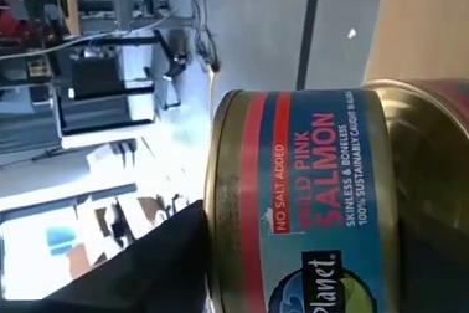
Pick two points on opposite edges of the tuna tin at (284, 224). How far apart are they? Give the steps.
Real size ≈ 4.2 cm
Edges: (210, 228), (394, 219)
Apparent size = √((394 - 210)² + (228 - 219)²) = 184 px
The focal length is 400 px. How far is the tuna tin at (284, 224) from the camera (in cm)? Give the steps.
Depth = focal length × real size / apparent size = 400 × 4.2 / 184 = 9.1 cm
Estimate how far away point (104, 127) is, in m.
3.835
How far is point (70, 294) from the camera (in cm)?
5.7
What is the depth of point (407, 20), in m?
0.185
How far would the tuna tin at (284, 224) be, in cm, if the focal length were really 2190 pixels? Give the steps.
Depth = focal length × real size / apparent size = 2190 × 4.2 / 184 = 50.0 cm
